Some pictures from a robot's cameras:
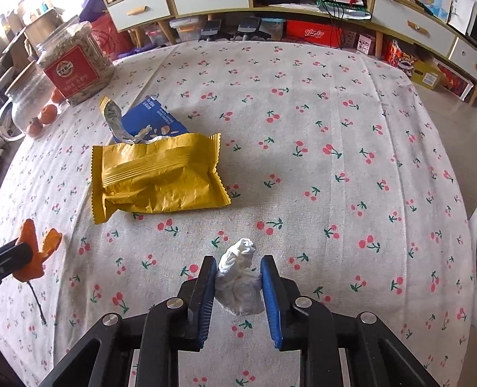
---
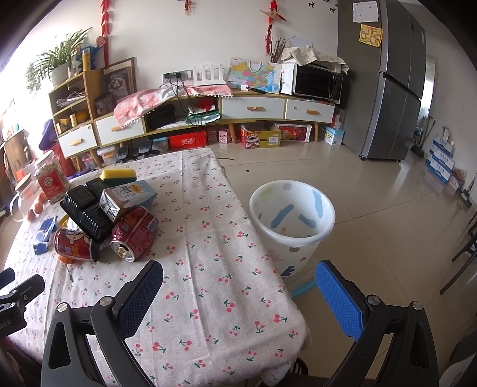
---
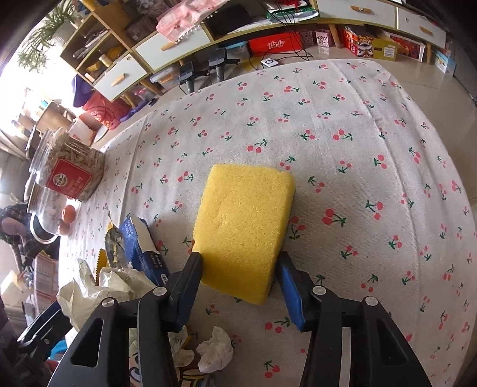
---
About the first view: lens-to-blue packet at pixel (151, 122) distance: 0.185 meters
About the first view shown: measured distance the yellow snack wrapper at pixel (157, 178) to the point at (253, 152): 0.083 meters
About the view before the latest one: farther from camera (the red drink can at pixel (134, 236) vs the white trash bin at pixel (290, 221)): the white trash bin
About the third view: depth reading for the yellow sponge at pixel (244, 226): 0.112 meters
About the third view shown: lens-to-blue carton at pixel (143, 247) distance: 0.148 meters
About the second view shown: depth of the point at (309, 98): 1.170 meters
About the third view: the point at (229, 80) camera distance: 0.211 meters
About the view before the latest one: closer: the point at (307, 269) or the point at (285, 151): the point at (307, 269)
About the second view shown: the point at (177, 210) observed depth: 0.341 meters
